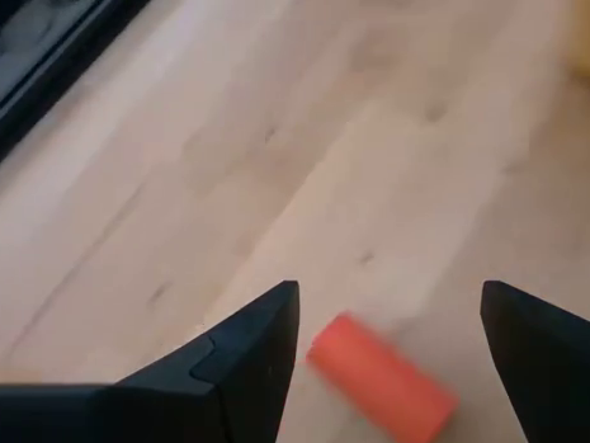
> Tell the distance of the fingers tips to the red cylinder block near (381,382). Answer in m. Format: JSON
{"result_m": 0.065}
